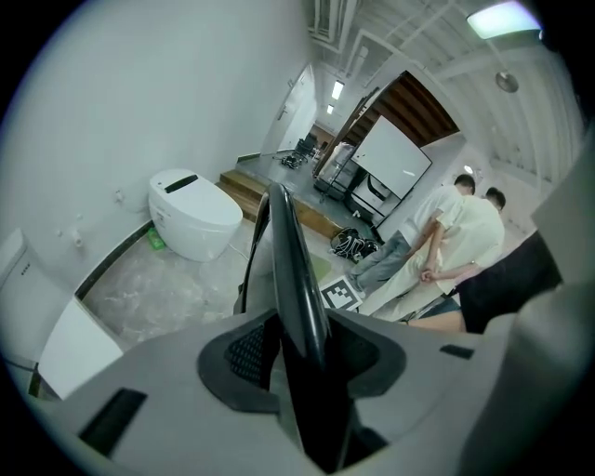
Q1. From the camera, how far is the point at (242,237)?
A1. Approx. 1.39 m.

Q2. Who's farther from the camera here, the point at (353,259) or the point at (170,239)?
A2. The point at (353,259).

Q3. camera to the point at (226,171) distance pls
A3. Approx. 1.77 m.

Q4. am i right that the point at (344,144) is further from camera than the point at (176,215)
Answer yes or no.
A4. Yes.

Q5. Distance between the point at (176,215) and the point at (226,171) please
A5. Approx. 1.45 m.

